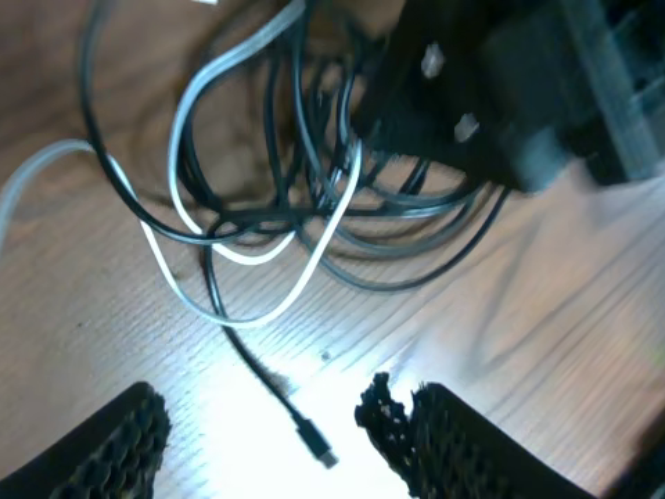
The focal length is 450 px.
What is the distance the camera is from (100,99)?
205mm

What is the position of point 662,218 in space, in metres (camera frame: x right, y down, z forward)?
(0.242, -0.023, 0.352)

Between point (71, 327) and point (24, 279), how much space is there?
31 millimetres

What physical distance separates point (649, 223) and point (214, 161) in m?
0.32

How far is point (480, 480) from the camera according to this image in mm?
68

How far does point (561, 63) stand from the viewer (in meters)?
0.10

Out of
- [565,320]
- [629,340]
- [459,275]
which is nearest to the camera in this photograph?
[459,275]

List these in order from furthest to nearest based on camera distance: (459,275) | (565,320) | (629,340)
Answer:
1. (629,340)
2. (565,320)
3. (459,275)

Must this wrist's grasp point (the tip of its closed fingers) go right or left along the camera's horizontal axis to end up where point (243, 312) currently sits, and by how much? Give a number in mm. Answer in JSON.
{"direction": "left", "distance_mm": 38}

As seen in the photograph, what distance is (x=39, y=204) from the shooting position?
197 millimetres

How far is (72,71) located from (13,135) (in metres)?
0.04

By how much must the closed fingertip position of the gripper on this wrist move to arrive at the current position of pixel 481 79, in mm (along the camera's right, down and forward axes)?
(45, -75, 17)

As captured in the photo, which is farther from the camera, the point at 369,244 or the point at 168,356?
the point at 369,244

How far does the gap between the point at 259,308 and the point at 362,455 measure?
0.11 metres

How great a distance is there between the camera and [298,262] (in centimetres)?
24.7

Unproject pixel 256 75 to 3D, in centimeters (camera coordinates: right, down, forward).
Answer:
(-4.0, -9.1, 23.3)

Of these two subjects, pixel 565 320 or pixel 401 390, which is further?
pixel 565 320

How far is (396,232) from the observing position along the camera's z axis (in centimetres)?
27.0

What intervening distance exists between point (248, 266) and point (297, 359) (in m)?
0.06

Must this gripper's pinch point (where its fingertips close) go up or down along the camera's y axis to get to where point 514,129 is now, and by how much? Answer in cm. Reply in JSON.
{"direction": "up", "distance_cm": 6.3}

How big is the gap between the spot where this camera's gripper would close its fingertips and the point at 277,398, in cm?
16.1

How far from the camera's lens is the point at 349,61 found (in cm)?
25.1

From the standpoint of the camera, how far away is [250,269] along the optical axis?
9.36 inches

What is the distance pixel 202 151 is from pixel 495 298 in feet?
0.67

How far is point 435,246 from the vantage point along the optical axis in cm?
28.0

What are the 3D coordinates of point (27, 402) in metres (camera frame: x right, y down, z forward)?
(-0.145, 0.073, 0.199)
